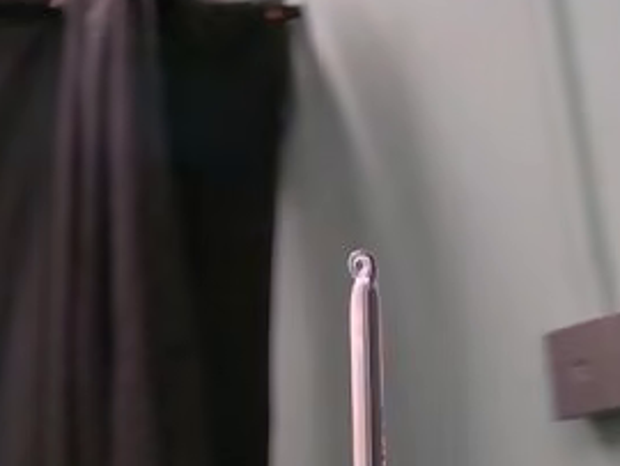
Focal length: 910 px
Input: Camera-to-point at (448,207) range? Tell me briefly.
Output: About 1.089 m from the camera.
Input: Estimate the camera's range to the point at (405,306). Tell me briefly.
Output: I'd estimate 1.153 m.
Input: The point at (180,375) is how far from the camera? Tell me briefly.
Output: The camera is 1.013 m from the point at (180,375).
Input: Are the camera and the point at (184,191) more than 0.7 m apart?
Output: Yes
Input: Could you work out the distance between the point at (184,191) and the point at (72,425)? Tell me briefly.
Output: 0.413 m or so.
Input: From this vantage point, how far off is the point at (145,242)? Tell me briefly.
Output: The camera is 1.047 m from the point at (145,242).
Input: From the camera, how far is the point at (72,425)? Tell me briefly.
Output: I'd say 1.068 m.
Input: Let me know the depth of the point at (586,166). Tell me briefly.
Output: Looks like 0.901 m.
